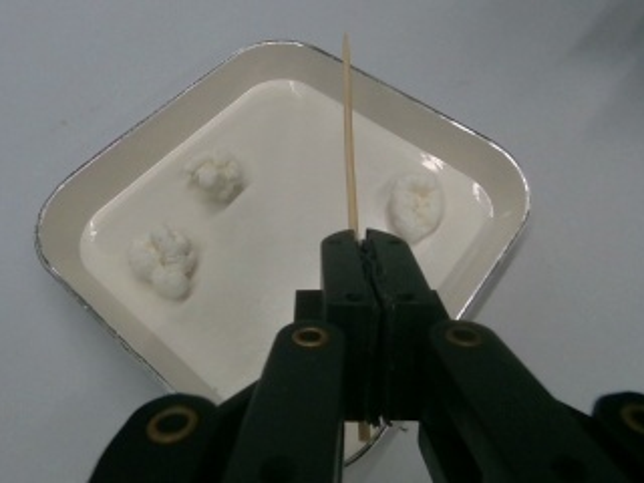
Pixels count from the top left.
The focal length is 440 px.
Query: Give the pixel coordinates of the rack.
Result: not in frame
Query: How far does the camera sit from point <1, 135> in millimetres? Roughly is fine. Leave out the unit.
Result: 206
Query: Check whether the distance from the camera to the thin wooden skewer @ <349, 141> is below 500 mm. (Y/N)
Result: Y
